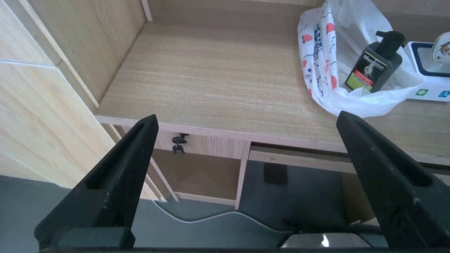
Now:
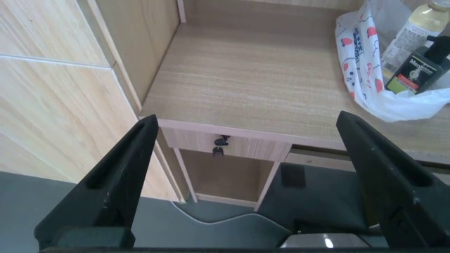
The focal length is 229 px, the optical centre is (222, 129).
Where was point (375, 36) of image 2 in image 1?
[333, 32]
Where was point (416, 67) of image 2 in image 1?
[369, 62]
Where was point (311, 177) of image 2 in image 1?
[293, 175]
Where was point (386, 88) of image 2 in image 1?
[344, 84]
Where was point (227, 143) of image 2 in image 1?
[185, 141]
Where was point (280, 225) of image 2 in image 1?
[261, 223]
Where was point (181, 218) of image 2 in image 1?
[161, 217]
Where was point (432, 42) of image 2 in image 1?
[382, 37]
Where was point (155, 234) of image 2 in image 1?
[135, 233]
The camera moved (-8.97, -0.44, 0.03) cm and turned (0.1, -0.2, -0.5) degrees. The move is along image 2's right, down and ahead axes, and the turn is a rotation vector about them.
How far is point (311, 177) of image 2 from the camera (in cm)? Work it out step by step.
Same point in image 1: (293, 175)
Lens distortion: small
Without the rotation = (293, 175) rotated by (-0.1, 0.2, 0.5) degrees = (293, 176)
Disparity in x = 293 - 311 = -18 px
Pixels from centre = 293 - 222 = 71 px
Depth = (focal length * move right - pixels from centre * move ahead) / disparity = (229 * (-8.97) - 71 * 0.03) / (-18) = (-2054.13 - 2.13) / (-18) = -2056.26 / (-18) = 114.2 cm
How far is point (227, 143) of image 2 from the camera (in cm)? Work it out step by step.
Same point in image 1: (185, 141)
Lens distortion: small
Without the rotation = (185, 141) rotated by (-0.1, 0.2, 0.5) degrees = (186, 141)
Disparity in x = 186 - 227 = -41 px
Pixels from centre = 186 - 222 = -36 px
Depth = (focal length * move right - pixels from centre * move ahead) / disparity = (229 * (-8.97) - (-36) * 0.03) / (-41) = (-2054.13 - (-1.08)) / (-41) = -2053.05 / (-41) = 50.1 cm
